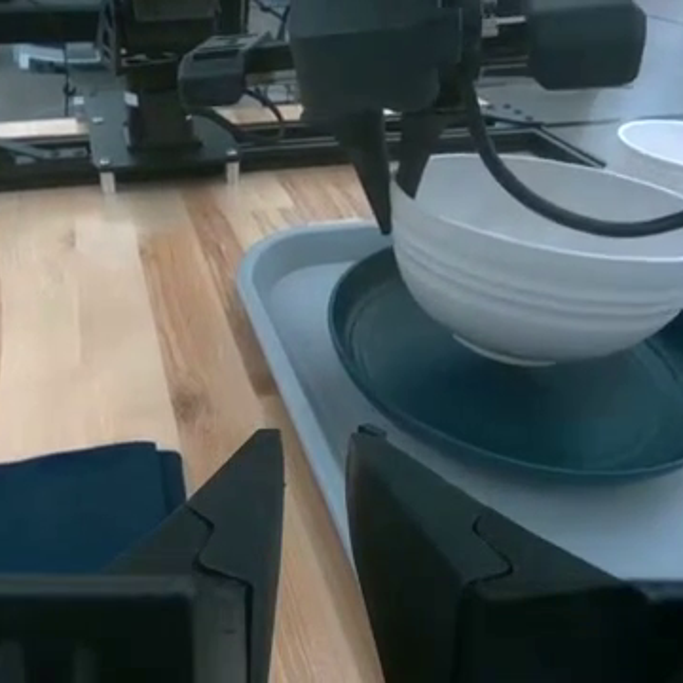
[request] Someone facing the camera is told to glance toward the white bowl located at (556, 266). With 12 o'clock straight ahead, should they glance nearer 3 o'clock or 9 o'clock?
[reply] 9 o'clock
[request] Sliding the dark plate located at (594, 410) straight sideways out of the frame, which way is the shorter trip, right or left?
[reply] right
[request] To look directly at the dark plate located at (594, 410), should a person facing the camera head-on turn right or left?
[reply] left
